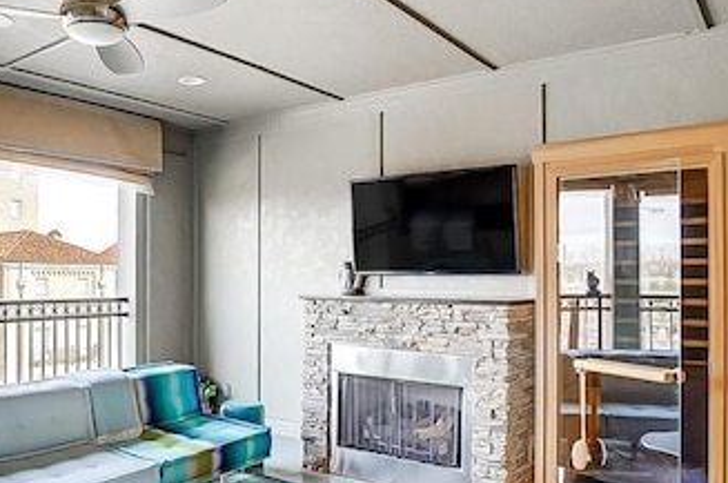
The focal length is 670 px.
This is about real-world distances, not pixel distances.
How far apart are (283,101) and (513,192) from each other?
1.78 metres

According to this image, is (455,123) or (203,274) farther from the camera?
(203,274)

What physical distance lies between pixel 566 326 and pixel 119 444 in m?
2.41

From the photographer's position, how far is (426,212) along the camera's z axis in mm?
4487

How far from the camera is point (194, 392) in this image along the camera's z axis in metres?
4.25

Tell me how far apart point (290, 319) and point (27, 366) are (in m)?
2.05

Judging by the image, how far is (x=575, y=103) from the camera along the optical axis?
414cm

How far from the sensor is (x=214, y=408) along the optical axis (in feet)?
17.3

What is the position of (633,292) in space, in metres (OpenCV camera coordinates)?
(1.17, 0.24, 3.22)

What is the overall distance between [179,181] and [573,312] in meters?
3.57

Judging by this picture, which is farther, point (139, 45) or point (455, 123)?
point (455, 123)

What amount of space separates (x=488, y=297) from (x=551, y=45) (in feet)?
4.79

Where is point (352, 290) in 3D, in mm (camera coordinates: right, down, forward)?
(-102, 355, 4756)

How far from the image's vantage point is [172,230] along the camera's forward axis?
5.54 meters

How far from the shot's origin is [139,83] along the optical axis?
14.2 ft

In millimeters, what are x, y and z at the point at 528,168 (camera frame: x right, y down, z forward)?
(940, -419, 4260)

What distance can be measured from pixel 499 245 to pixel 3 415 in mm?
2987

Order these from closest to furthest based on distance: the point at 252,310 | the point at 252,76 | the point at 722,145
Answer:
1. the point at 722,145
2. the point at 252,76
3. the point at 252,310

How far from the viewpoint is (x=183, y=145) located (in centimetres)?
567

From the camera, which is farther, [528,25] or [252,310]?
[252,310]

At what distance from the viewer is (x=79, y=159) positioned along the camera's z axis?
4.62 meters

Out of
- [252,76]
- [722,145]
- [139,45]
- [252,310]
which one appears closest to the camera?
[722,145]

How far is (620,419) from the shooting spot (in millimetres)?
3238
